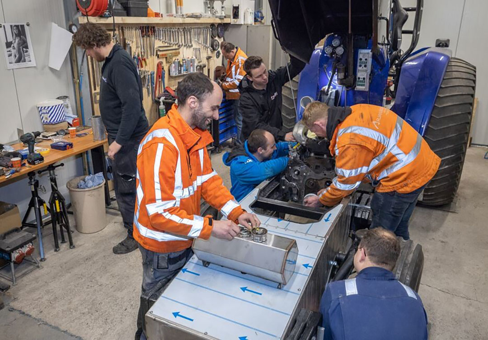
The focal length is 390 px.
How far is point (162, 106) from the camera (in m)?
4.562
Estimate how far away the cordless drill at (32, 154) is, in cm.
293.0
